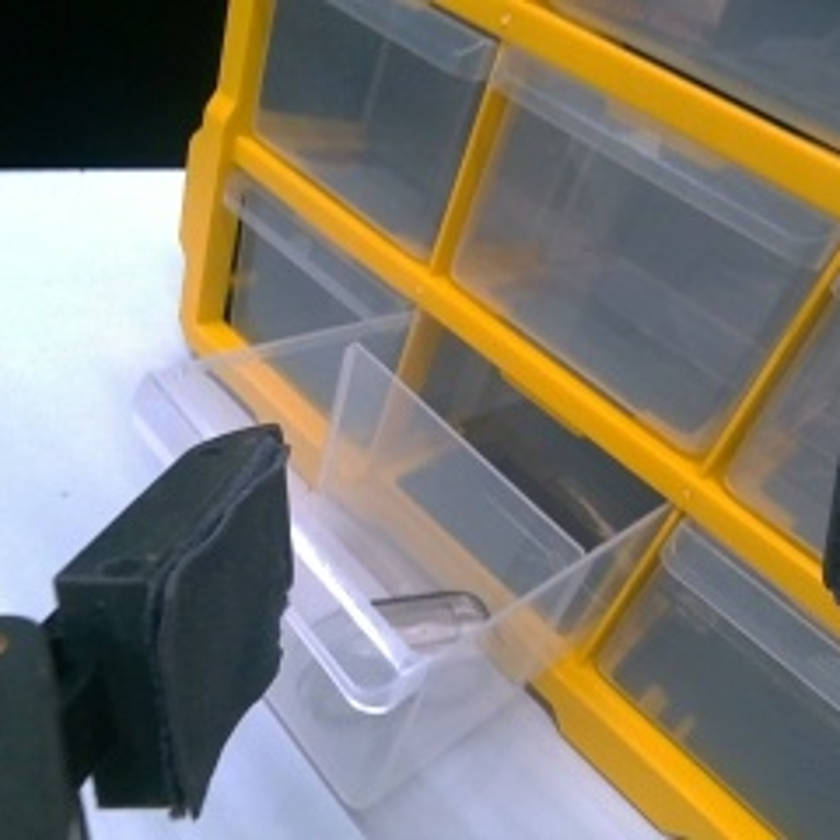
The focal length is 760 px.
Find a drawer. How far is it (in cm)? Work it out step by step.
Location: (638, 253)
Edges: (549, 351), (677, 138)
Apparent span = sqrt((677 - 549)^2 + (351 - 138)^2) = 249 px
True span ≈ 7.9 cm
Depth = focal length * true span / apparent span = 760 * 7.9 / 249 = 24.1 cm
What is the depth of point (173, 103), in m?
0.614
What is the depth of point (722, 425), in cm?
22.6
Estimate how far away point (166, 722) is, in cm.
6.6
